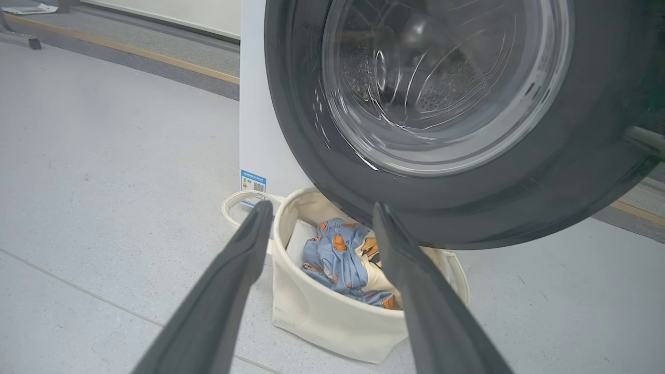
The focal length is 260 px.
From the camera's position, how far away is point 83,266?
0.532m

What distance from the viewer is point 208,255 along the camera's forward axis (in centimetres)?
60.8

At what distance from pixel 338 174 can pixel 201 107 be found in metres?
0.961

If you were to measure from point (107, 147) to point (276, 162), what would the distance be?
2.224 ft

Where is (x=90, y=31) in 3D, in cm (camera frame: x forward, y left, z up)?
(129.8, 130.9, 80.8)

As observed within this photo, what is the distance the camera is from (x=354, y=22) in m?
0.402

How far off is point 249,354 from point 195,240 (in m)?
0.305

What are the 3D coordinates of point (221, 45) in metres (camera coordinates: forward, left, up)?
(1.401, 0.615, 0.755)

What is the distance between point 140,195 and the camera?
712 millimetres

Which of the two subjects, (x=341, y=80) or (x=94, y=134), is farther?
(x=94, y=134)

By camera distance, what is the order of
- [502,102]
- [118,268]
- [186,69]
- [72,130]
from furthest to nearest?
[186,69], [72,130], [118,268], [502,102]

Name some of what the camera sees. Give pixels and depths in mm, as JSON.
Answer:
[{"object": "basket", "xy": [321, 317], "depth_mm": 427}]

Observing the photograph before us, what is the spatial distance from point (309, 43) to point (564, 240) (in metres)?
1.109

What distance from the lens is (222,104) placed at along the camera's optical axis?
3.940 ft

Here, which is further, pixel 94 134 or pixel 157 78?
pixel 157 78

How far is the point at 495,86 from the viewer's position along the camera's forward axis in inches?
15.46

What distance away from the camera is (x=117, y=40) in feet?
4.150

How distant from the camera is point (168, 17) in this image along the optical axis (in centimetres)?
141.5
